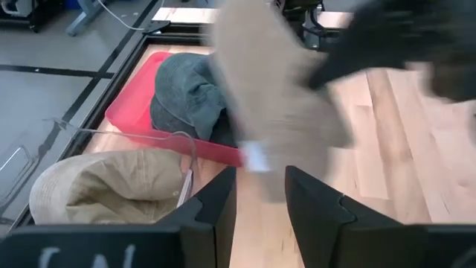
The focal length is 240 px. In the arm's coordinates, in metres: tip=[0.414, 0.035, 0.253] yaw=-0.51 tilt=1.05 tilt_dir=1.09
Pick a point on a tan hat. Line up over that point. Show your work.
Tan hat: at (111, 187)
Where the gripper would land: below the image
Gap right in the image: about -0.180 m
Gap up in the image: about 0.087 m
Image right, in the arm's axes = (cos(yaw), sin(yaw)) = (cos(-0.51), sin(-0.51)) = (0.873, -0.488)
Image up, in the arm's axes = (-sin(yaw), cos(yaw)) = (0.488, 0.873)
Move = gap right * image right + gap up * image up = -0.180 * (0.873, -0.488) + 0.087 * (0.488, 0.873) = (-0.115, 0.164) m
Goal = tip + move = (0.414, 0.035) + (-0.115, 0.164) = (0.299, 0.199) m
Length of the move = sqrt((-0.115)^2 + 0.164^2) = 0.200 m
Lined up to begin with (within 0.02 m)? 0.200 >= 0.02, so no
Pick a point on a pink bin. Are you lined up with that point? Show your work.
Pink bin: at (128, 115)
Where the gripper would land: below the image
Gap right in the image: about -0.227 m
Gap up in the image: about 0.256 m
Image right, in the arm's axes = (cos(yaw), sin(yaw)) = (cos(-0.51), sin(-0.51)) = (0.873, -0.488)
Image up, in the arm's axes = (-sin(yaw), cos(yaw)) = (0.488, 0.873)
Move = gap right * image right + gap up * image up = -0.227 * (0.873, -0.488) + 0.256 * (0.488, 0.873) = (-0.073, 0.334) m
Goal = tip + move = (0.414, 0.035) + (-0.073, 0.334) = (0.341, 0.369) m
Length of the move = sqrt((-0.073)^2 + 0.334^2) = 0.342 m
Lined up (within 0.02 m)? 0.342 >= 0.02, so no
